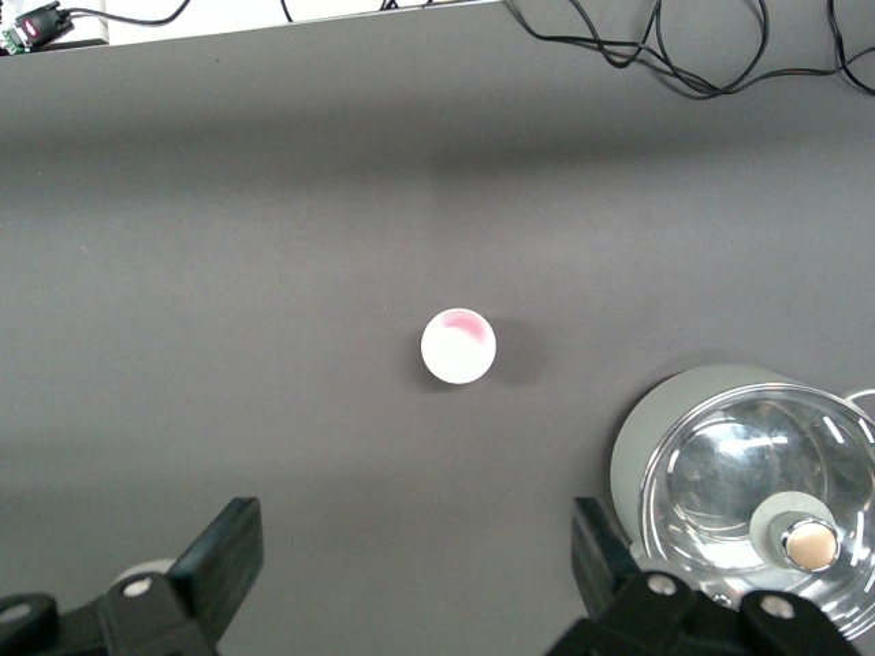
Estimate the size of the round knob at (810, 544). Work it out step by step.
Physical size ≈ 3.8 cm
Edges: (810, 520), (810, 570)
Size in pixels = 570 - 520 = 50 px
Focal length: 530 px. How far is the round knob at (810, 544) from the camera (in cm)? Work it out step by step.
Distance from the camera = focal length × physical size / size in pixels = 530 × 3.8 / 50 = 40.3 cm
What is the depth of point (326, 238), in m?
0.632
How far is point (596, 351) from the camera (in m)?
0.611
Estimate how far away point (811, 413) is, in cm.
50.5
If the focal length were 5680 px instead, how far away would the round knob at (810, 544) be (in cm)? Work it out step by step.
Distance from the camera = focal length × physical size / size in pixels = 5680 × 3.8 / 50 = 431.7 cm
